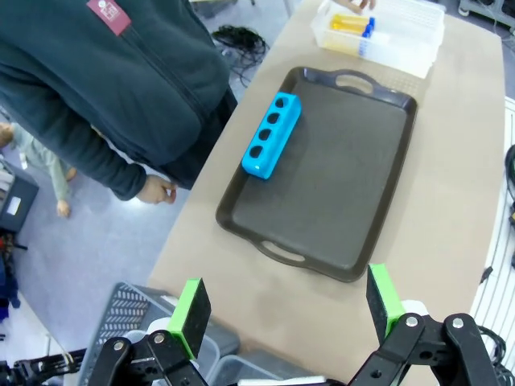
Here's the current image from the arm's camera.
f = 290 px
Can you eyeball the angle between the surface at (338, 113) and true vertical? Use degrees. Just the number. 89
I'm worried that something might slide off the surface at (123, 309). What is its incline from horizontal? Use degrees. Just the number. 87
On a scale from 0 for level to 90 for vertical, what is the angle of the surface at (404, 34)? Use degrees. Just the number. 3
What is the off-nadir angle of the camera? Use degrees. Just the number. 24
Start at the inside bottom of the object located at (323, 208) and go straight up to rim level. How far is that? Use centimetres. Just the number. 2.4
